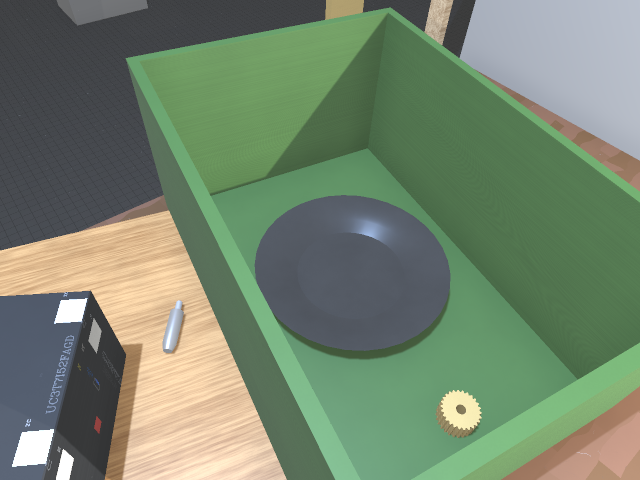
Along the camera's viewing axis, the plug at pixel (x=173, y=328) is 40.6 cm out.
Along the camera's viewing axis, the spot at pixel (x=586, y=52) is 60.0 cm out.
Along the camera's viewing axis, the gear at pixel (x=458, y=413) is 36.0 cm out.
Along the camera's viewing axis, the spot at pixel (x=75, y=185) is 185.3 cm out.
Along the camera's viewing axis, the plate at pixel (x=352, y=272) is 46.0 cm out.
